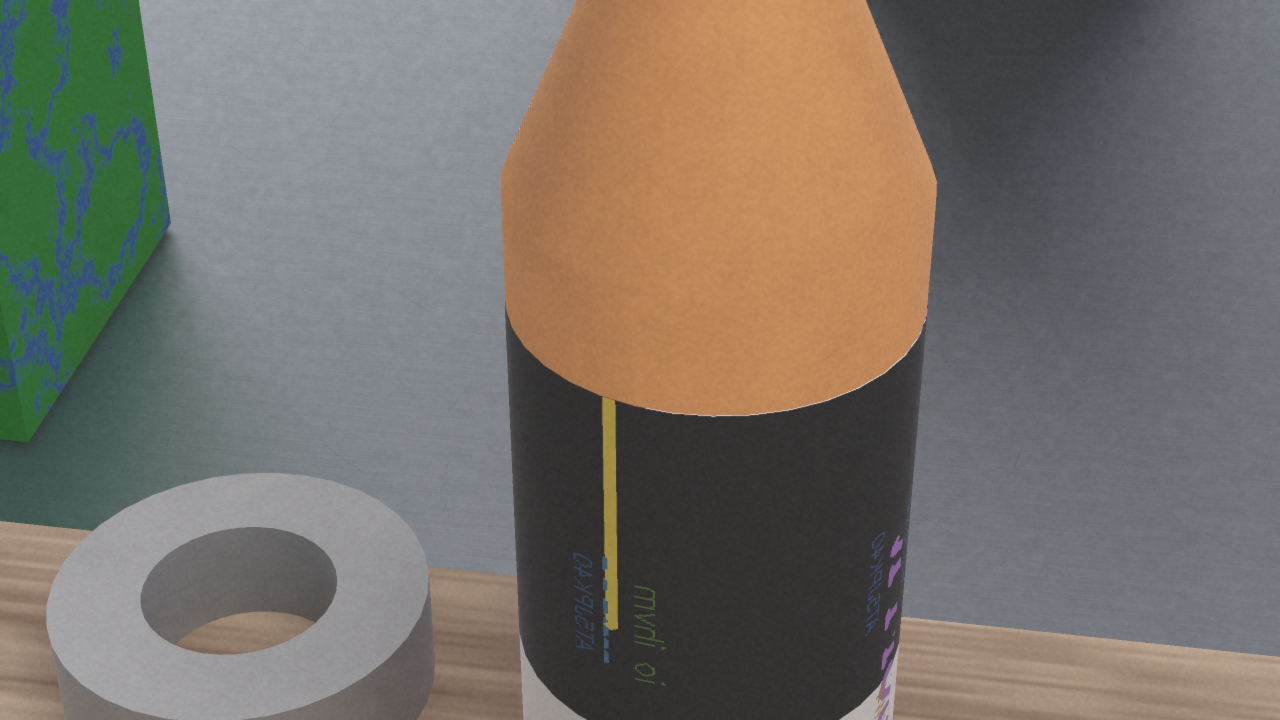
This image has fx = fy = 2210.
Taking 300 cm as the threshold, is the spot at pixel (99, 323) beyond it from the camera?
No.
What's the length of the vector from the spot at pixel (106, 198) to the spot at pixel (570, 702)? Measure in centimetres. A rough figure will do.
170 cm or so.
How far from the camera would you say the spot at pixel (570, 702) is? Measure in centimetres. A rough figure will do.
The camera is 30 cm from the spot at pixel (570, 702).
What is the distance between the camera and the spot at pixel (866, 72)? Measure in centimetres. A rough figure will do.
I'd estimate 26 cm.
Can you tell how far the spot at pixel (886, 653) is from the camera? Measure in centimetres. A rough figure will do.
That's 30 cm.
Can you measure the spot at pixel (822, 595) to the spot at pixel (99, 323)? Measure in centimetres. A rough figure will do.
Roughly 173 cm in a straight line.
how far away is the spot at pixel (782, 419) from the camera in this shot
Measure in centimetres. A rough figure will do.
Around 26 cm.
